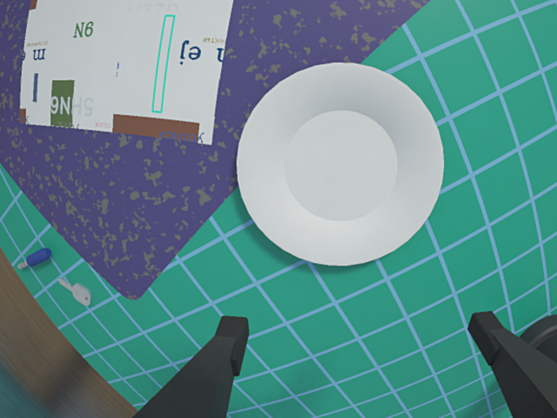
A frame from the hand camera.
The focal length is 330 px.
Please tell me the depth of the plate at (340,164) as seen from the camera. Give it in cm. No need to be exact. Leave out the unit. 22
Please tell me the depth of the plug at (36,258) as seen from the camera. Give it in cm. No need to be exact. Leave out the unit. 28
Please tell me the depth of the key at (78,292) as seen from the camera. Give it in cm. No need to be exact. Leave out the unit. 30
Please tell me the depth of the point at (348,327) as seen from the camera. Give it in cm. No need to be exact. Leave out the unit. 28
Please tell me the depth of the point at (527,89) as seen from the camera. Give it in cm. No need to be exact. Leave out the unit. 19
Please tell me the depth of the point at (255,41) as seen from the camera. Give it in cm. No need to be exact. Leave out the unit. 21
